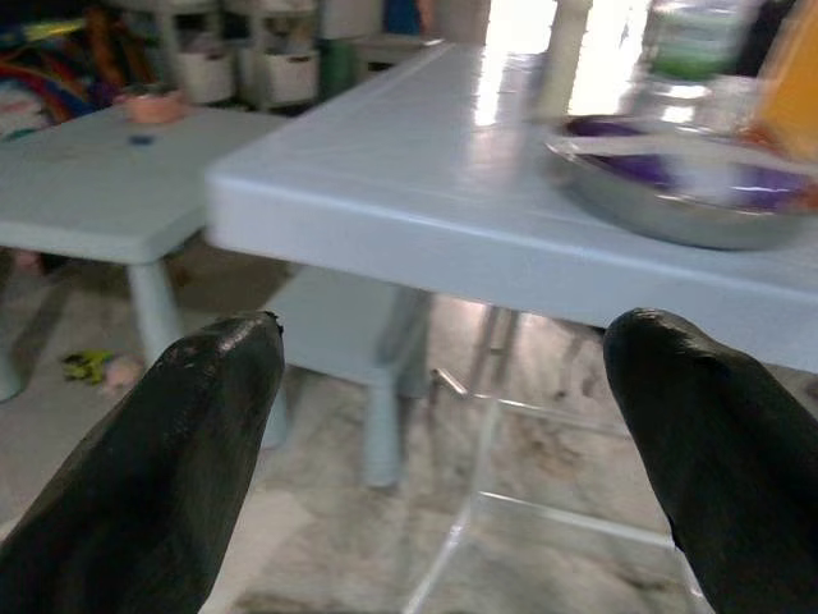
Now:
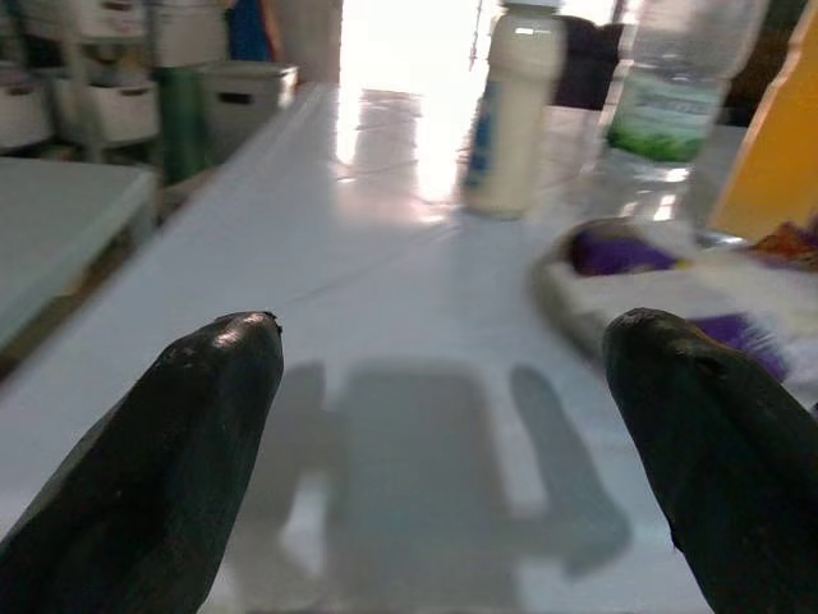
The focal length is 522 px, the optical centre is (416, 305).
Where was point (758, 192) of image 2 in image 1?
[778, 112]
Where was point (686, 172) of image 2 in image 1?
[705, 89]
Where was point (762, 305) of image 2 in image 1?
[688, 158]
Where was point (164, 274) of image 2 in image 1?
[297, 130]
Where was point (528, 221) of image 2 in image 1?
hidden
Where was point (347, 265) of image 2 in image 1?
[415, 138]
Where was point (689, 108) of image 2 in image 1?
[703, 35]
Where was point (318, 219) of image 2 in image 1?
[406, 117]
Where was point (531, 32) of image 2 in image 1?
out of view
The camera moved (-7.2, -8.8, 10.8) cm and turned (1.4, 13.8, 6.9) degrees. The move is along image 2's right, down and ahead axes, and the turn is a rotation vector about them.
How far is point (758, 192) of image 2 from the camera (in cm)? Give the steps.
Match in image 1: (778, 112)
Lens distortion: small
Without the rotation = (778, 112) rotated by (-1.4, -13.8, -6.9) degrees = (593, 118)
Disparity in x = 593 - 758 = -165 px
Pixels from centre = 593 - 416 = 177 px
Depth = (focal length × move right - pixels from centre × move ahead) / disparity = (522 × (-7.2) - 177 × 10.8) / (-165) = (-3758.4 - 1911.6) / (-165) = -5670 / (-165) = 34.4 cm
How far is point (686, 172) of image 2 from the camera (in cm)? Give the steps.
Match in image 1: (705, 89)
Lens distortion: small
Without the rotation = (705, 89) rotated by (-1.4, -13.8, -6.9) degrees = (532, 99)
Disparity in x = 532 - 686 = -154 px
Pixels from centre = 532 - 416 = 116 px
Depth = (focal length × move right - pixels from centre × move ahead) / disparity = (522 × (-7.2) - 116 × 10.8) / (-154) = (-3758.4 - 1252.8) / (-154) = -5011.2 / (-154) = 32.5 cm
